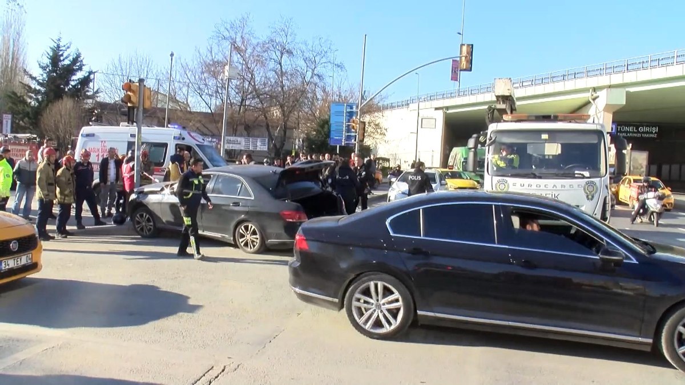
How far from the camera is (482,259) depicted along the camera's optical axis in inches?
193

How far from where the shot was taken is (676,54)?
31172 millimetres

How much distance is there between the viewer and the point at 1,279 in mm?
5973

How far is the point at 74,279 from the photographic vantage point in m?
7.11

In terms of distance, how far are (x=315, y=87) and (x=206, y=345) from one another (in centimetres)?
3476

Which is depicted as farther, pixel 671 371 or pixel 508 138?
pixel 508 138

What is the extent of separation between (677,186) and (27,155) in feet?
198

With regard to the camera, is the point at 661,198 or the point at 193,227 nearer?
the point at 193,227

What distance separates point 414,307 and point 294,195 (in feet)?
14.7

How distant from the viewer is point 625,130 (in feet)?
160

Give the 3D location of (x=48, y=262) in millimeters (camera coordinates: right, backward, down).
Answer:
(-4407, -8023, 1052)

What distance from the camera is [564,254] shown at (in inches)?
187

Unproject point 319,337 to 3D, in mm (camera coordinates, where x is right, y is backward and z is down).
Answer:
(-224, -5180, 1407)

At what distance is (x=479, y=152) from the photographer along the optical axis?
13094 millimetres

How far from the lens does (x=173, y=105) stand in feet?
133

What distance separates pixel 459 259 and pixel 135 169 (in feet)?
30.8

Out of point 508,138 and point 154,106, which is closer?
point 508,138

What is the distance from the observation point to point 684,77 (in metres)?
31.0

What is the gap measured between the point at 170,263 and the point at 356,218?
4.03 metres

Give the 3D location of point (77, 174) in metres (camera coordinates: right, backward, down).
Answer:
(-5.39, -10.91, -0.37)

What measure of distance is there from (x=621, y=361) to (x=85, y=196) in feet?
33.1

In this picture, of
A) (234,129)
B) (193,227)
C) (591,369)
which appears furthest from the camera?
(234,129)

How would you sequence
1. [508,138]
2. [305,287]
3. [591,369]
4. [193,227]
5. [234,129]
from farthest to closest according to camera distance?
[234,129] → [508,138] → [193,227] → [305,287] → [591,369]
